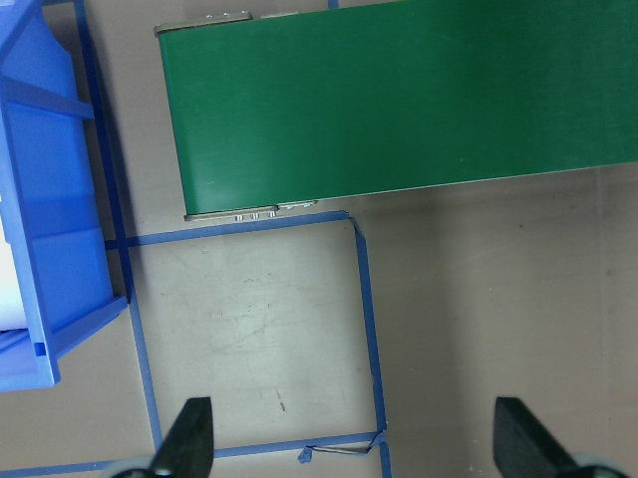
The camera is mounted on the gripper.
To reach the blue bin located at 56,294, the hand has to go left.
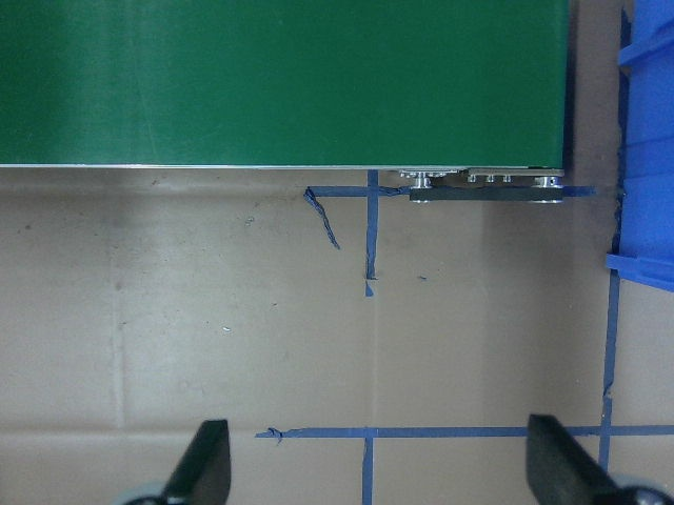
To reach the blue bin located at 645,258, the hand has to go right.
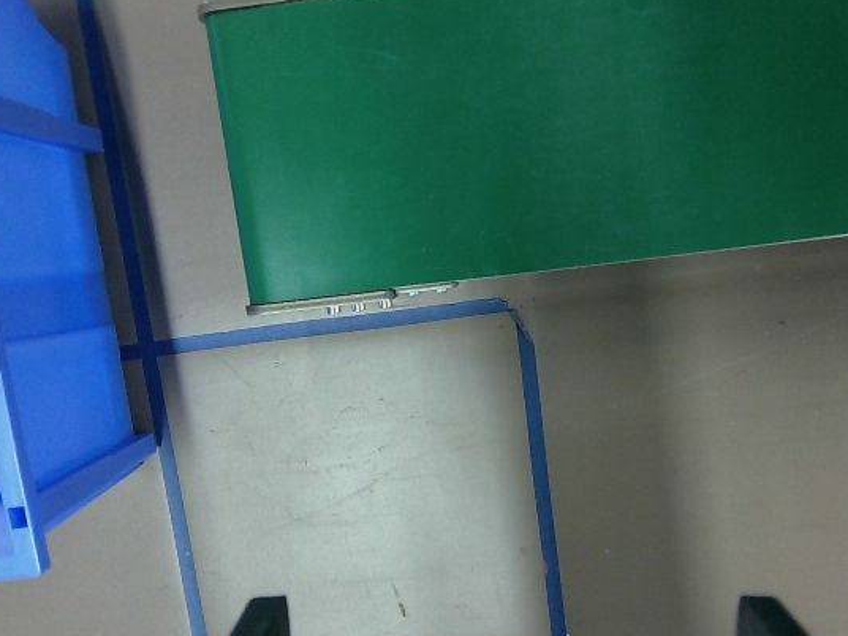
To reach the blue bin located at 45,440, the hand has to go left.
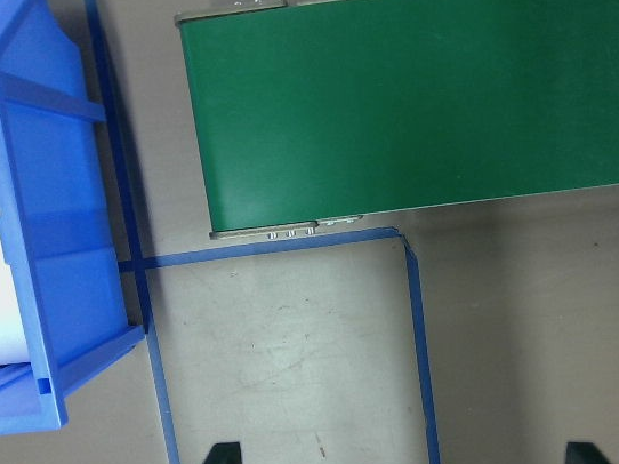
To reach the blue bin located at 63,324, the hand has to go left.
